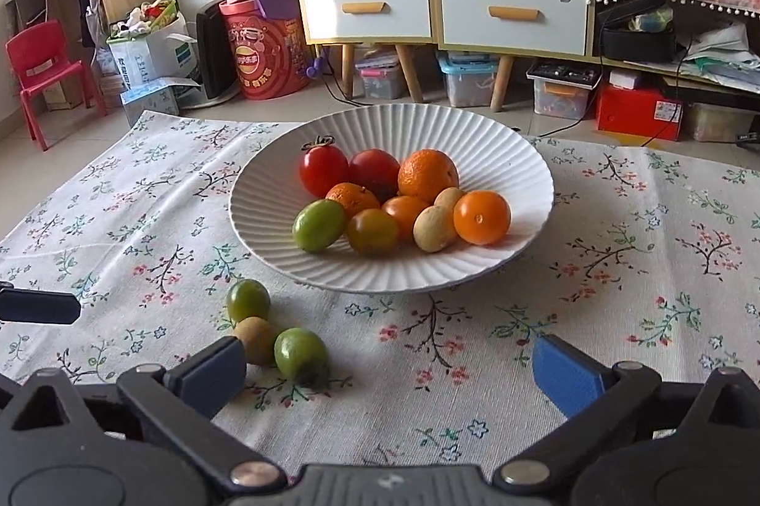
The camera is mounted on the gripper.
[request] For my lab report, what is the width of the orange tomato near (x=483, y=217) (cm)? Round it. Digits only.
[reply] 3
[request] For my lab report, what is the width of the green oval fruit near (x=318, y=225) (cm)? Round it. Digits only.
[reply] 3
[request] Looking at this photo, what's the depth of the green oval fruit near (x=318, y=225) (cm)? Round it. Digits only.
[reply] 26
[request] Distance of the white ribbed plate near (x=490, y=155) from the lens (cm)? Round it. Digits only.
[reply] 33
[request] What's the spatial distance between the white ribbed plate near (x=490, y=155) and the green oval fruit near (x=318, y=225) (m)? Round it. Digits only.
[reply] 0.14
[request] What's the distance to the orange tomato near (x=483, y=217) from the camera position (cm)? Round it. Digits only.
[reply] 24
